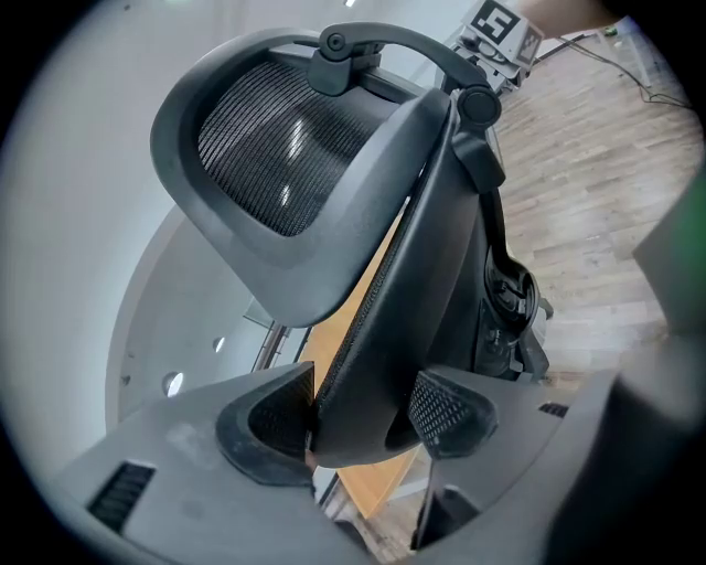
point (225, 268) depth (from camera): 4.44 meters
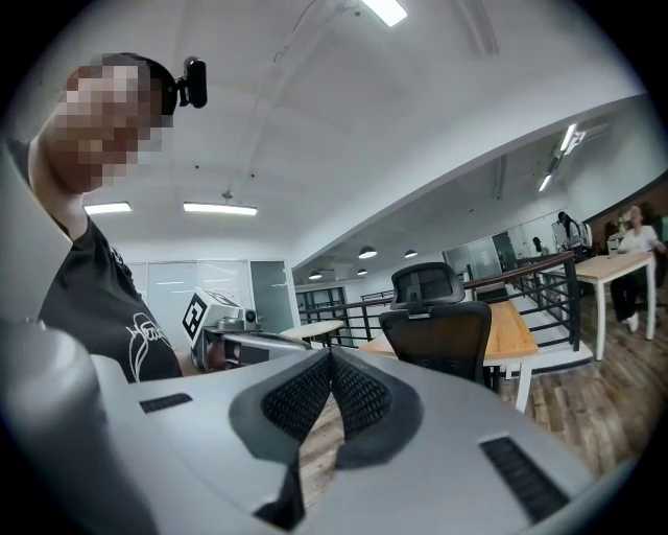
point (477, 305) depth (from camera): 0.43 meters
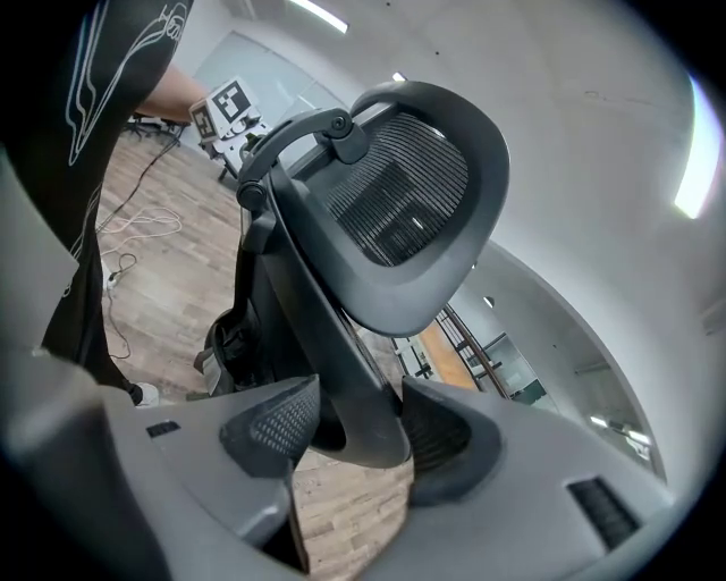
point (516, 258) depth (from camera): 1.80 meters
